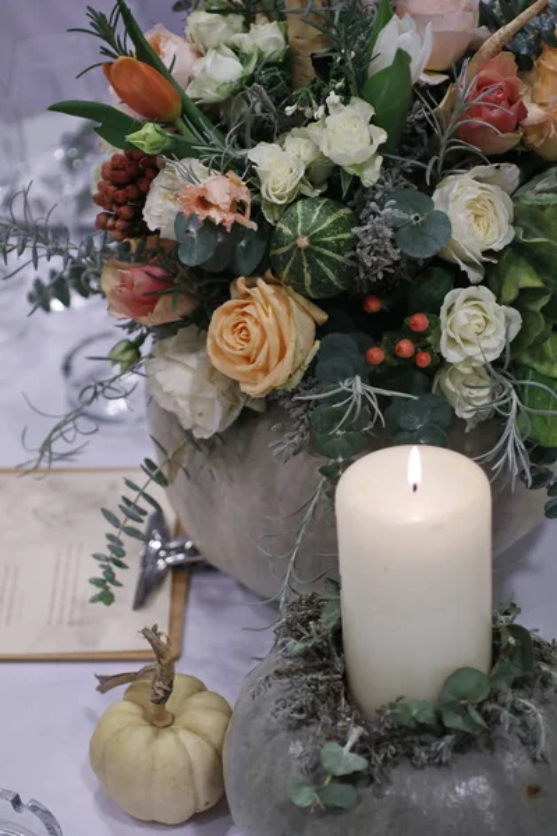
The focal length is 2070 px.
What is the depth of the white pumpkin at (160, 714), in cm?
113.2
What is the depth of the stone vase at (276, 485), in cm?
119.9
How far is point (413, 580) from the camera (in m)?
1.008
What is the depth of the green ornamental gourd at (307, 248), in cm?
111.7
